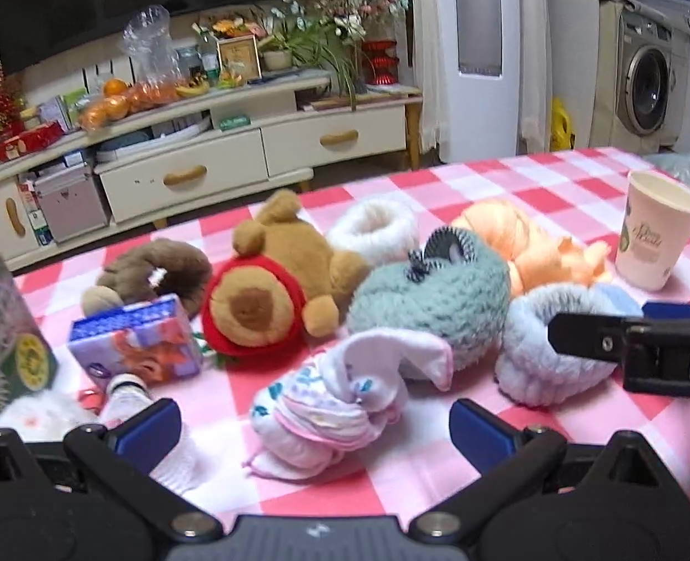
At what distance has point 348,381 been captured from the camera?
0.16 metres

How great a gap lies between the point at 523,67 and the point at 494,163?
1090mm

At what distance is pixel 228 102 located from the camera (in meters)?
1.14

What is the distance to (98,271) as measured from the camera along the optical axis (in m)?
0.34

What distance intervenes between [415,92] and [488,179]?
1085mm

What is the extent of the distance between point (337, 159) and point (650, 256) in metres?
1.22

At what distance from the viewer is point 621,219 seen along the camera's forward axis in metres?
0.35

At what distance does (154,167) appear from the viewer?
3.695 feet

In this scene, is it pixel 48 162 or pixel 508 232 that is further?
pixel 48 162

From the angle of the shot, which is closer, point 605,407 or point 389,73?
point 605,407

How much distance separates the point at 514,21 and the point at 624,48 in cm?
63.3

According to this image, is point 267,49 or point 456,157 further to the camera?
point 456,157

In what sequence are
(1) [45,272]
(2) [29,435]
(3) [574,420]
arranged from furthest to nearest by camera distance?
(1) [45,272], (3) [574,420], (2) [29,435]

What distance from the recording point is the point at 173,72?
1.07 metres

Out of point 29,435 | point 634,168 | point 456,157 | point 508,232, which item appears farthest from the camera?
point 456,157

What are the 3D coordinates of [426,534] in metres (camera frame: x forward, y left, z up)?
(0.055, -0.013, -0.039)

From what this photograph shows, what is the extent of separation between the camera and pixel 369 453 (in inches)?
7.37

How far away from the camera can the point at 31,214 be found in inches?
40.28

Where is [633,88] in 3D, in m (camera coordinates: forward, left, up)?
(1.342, -1.275, 0.858)

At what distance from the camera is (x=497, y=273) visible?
0.21m

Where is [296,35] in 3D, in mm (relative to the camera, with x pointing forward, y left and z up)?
(1257, 154, 855)

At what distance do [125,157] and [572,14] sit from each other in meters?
1.87

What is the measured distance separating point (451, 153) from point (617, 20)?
0.99 m
